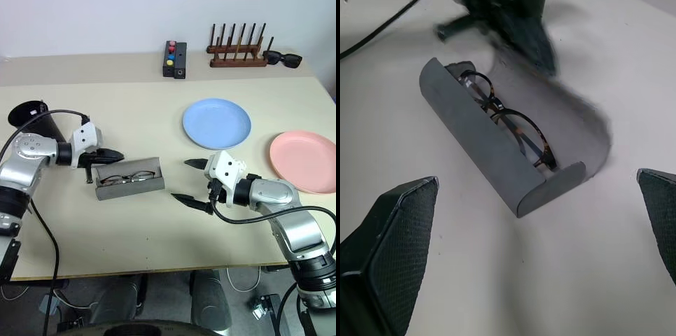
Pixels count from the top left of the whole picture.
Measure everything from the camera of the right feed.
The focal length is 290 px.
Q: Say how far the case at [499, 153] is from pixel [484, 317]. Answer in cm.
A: 10
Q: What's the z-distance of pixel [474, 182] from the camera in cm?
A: 20
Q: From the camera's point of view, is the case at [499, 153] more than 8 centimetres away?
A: Yep.
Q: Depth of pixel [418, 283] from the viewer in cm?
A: 8
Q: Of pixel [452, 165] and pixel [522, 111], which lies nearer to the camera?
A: pixel [452, 165]
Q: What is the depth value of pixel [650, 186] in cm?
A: 9
